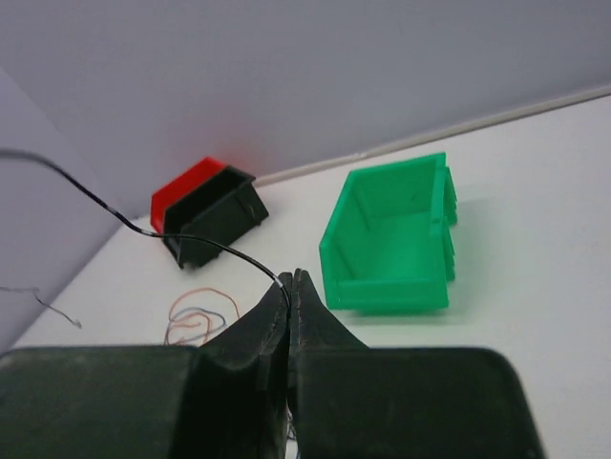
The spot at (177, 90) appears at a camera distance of 0.718 m.
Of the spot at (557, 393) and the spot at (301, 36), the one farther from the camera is the spot at (301, 36).
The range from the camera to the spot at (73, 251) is 0.831 m.
